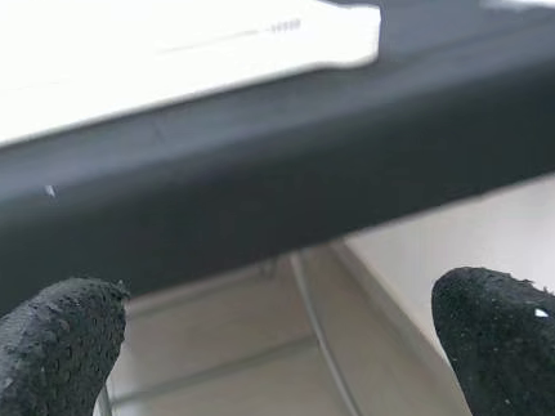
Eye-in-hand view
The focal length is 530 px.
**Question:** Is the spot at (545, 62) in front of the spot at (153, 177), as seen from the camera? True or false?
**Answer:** false

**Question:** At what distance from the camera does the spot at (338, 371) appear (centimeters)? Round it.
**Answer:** 96 cm from the camera.

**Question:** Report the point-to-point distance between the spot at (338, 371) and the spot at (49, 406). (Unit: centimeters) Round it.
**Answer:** Straight line: 95 cm.

